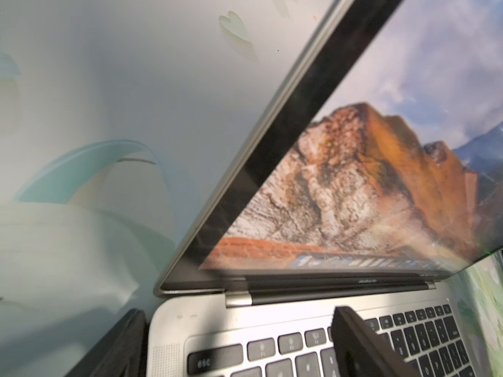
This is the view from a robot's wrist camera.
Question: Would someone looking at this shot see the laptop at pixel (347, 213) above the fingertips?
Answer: yes

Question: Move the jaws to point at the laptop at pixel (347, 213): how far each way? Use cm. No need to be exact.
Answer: right: 4; up: 3

